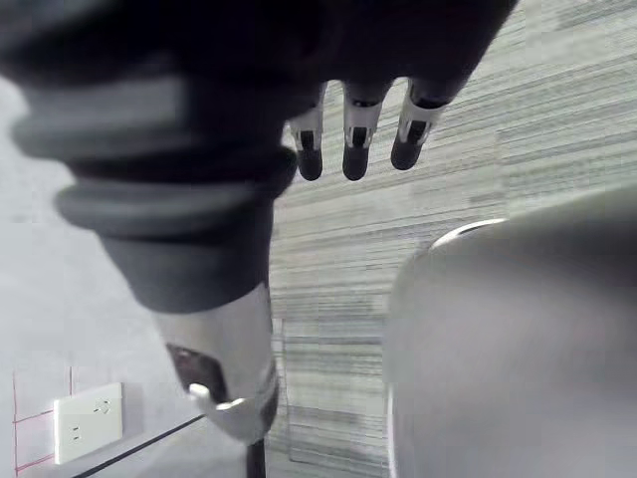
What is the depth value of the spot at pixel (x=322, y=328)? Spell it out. seventy-four centimetres
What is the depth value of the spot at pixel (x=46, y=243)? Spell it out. forty-two centimetres
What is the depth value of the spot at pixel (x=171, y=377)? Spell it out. fifty-six centimetres
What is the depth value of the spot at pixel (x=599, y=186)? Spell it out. fifty centimetres
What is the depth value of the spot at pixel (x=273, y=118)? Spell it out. five centimetres
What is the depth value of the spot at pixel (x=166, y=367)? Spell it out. fifty-five centimetres
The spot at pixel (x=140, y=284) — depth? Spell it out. six centimetres
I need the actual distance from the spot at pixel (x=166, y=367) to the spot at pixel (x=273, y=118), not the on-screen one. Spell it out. sixty-one centimetres
